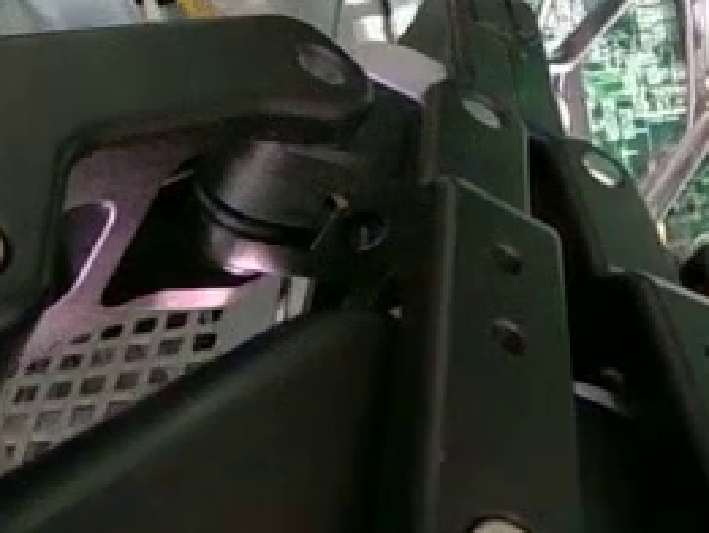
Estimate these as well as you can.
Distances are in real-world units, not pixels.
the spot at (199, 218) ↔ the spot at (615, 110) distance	13 cm
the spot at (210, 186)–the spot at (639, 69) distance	13 cm
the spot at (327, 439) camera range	8 cm
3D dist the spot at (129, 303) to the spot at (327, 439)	4 cm
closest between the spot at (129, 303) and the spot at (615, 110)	the spot at (129, 303)
